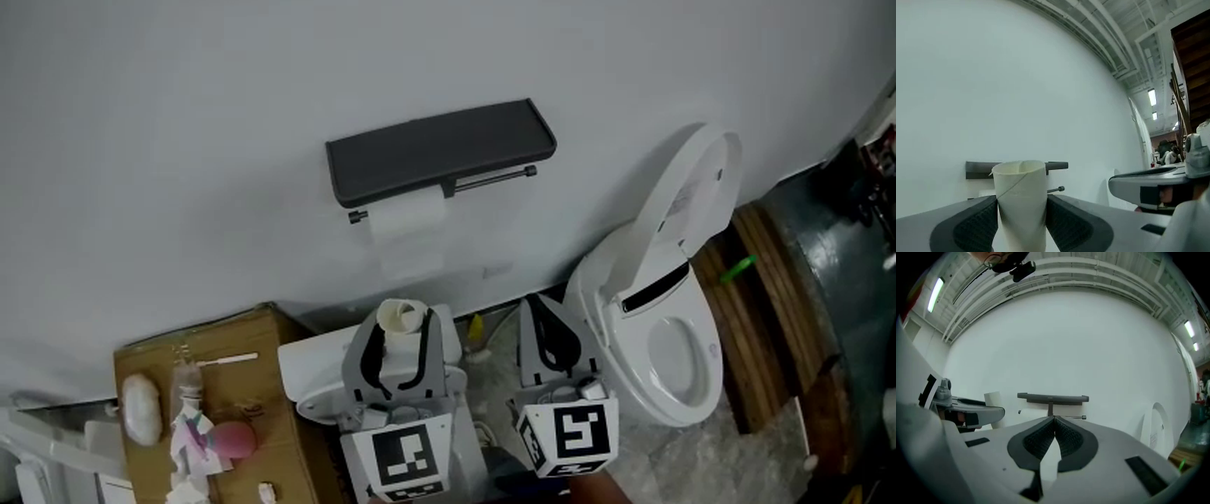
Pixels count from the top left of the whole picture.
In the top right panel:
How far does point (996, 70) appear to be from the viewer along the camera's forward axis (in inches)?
16.13

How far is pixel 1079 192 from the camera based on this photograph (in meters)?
0.504

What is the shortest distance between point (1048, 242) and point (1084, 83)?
1.034m

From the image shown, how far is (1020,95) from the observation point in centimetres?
44.7

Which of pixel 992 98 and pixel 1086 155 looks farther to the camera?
pixel 1086 155

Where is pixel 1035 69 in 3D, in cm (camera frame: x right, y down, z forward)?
(-8.1, -29.7, 57.4)

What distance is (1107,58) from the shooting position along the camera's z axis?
6.173ft

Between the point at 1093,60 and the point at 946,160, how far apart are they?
1800 millimetres

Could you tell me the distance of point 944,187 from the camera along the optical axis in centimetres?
17.7

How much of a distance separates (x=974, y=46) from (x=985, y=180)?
1.798ft

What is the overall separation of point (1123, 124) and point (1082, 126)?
1.045 m

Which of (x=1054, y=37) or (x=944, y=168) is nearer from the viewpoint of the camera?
(x=944, y=168)

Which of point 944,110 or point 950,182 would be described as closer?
point 950,182

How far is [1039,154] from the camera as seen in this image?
41.5 cm

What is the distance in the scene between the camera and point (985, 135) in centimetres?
30.0

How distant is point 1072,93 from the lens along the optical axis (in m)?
0.744

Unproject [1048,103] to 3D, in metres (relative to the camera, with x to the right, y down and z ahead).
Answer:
(-0.018, -0.106, 0.547)
